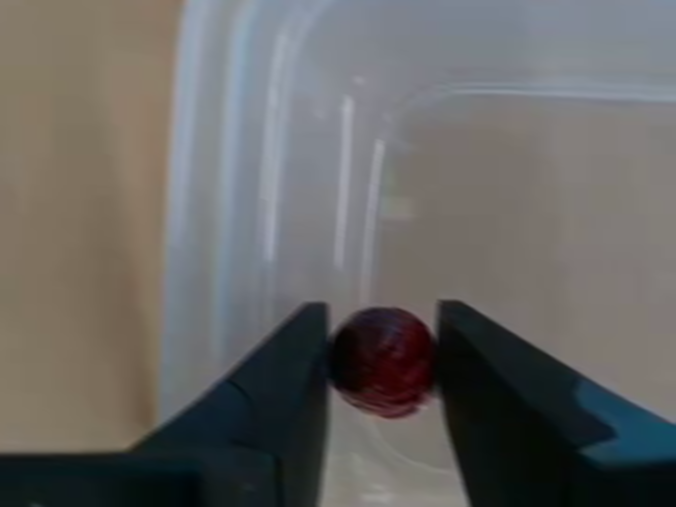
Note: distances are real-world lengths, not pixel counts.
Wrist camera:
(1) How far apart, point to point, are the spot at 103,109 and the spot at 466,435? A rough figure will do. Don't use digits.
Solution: ten centimetres
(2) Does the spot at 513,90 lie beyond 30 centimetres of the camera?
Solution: no
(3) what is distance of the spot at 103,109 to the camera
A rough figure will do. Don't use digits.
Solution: thirteen centimetres
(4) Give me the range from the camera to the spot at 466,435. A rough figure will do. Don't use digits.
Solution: nine centimetres
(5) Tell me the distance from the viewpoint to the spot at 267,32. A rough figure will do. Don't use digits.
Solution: twelve centimetres
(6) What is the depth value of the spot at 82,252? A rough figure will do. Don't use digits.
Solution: thirteen centimetres
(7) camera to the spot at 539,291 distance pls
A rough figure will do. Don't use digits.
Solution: twelve centimetres
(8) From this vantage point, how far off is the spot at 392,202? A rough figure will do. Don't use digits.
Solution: twelve centimetres
